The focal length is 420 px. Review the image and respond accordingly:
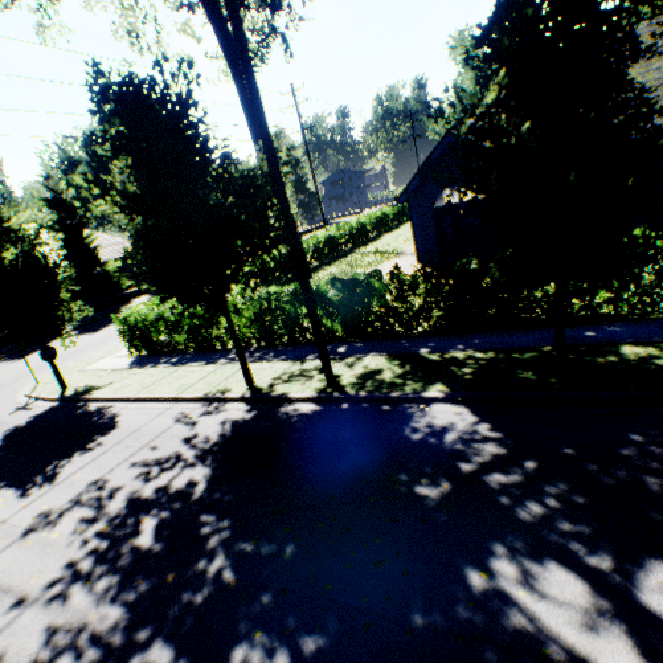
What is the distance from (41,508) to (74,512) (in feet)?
3.02

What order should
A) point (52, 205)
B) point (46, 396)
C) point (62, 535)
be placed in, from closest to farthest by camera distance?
point (62, 535)
point (46, 396)
point (52, 205)

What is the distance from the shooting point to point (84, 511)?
726 centimetres

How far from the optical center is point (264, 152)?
891 centimetres

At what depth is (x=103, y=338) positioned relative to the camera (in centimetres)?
2254

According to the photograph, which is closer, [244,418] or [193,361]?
[244,418]

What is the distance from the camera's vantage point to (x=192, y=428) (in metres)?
9.44

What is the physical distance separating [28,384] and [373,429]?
51.3 ft

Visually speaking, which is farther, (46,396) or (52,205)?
(52,205)

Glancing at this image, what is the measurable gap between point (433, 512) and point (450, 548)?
0.62 meters

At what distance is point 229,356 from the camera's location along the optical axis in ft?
44.7

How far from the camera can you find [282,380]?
10.6 m

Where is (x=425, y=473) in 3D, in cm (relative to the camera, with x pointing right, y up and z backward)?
(138, -208, -603)

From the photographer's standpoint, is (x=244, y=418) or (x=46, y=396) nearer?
(x=244, y=418)

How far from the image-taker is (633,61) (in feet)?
16.2

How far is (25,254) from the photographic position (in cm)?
1275

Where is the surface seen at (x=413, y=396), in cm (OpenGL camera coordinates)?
(161, -129, -812)

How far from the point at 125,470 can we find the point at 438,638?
6.82 metres

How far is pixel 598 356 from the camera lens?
783 centimetres

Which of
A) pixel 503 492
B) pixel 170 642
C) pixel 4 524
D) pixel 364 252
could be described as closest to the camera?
pixel 170 642

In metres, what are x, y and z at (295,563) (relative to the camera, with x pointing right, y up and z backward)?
(-0.43, -2.84, -5.01)

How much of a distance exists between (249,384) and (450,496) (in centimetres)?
639

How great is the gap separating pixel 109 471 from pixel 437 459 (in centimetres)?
646
